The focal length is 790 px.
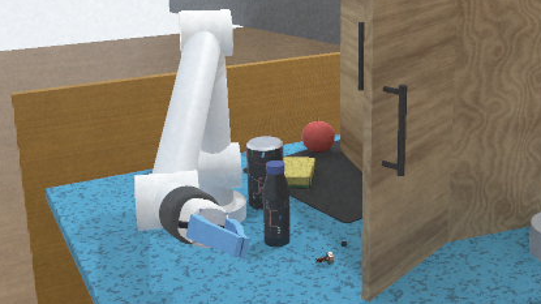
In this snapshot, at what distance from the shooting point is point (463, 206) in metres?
1.30

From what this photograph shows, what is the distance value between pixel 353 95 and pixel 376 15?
1.934 feet

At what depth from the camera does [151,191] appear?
1.14m

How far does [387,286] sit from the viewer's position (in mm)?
1183

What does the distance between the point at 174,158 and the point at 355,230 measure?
36.3 centimetres

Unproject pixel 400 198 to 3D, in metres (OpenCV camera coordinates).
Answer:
(0.191, 0.070, 1.156)

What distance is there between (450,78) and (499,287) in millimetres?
326

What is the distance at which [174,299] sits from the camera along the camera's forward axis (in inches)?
47.26

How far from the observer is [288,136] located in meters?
2.13

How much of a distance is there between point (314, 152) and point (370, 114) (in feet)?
2.17

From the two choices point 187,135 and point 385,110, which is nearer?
point 385,110

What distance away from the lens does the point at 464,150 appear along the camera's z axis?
1.26 metres

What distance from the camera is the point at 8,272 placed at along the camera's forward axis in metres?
2.79

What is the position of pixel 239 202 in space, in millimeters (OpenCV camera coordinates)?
(-53, 88, 1417)

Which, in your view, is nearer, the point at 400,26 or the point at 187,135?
the point at 400,26

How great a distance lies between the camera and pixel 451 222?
4.265ft
